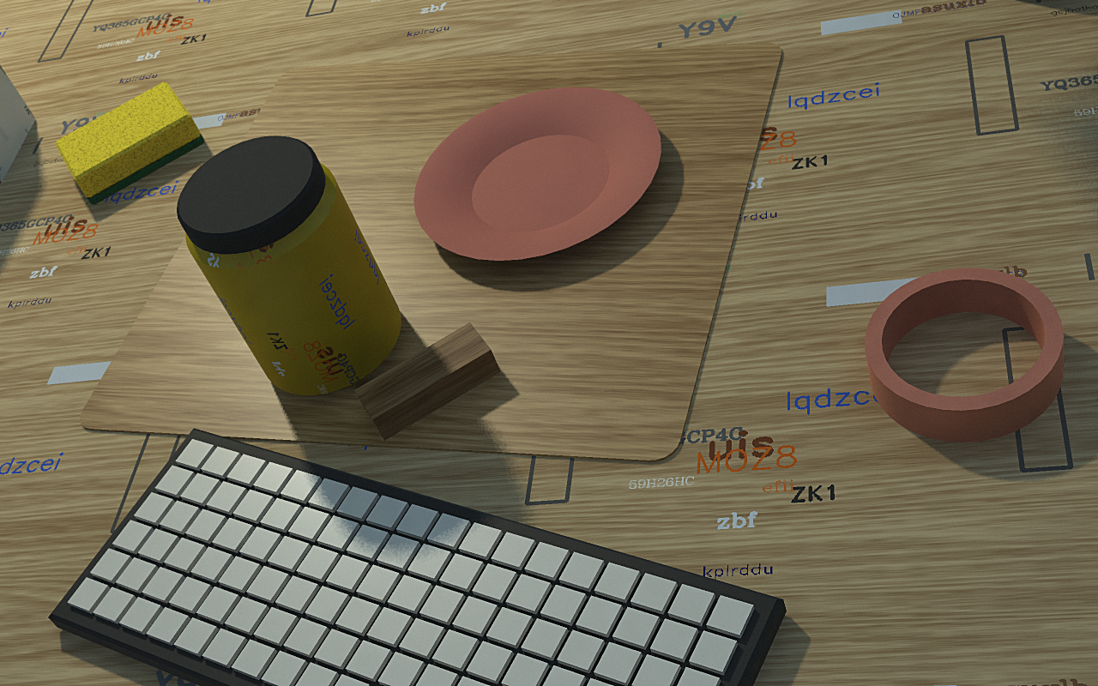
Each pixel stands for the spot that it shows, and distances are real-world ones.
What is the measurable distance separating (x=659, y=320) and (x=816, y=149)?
154 millimetres

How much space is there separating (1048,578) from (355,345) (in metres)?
0.380

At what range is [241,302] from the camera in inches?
30.01

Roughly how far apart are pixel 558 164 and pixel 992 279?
29.2cm

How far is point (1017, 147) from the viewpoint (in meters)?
0.806

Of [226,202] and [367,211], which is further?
[367,211]

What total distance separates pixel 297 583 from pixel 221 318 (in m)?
0.236

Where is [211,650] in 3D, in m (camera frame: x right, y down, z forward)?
(-0.164, 0.149, 0.698)

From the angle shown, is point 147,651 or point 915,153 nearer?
point 147,651

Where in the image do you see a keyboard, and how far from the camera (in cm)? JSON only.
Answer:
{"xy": [389, 589], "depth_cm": 69.4}

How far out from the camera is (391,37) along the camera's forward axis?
1057 millimetres

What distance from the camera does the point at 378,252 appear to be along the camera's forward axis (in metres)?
0.891

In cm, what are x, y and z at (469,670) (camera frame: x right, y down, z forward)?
(-3.6, 14.8, 65.1)

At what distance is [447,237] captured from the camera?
86.3 cm

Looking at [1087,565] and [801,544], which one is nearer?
[1087,565]

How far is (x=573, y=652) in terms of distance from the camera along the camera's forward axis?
0.642 meters

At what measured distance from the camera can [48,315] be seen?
3.088 ft

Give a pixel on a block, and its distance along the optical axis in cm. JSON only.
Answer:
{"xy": [427, 381], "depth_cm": 77.7}

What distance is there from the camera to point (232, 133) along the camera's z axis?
1.028 metres
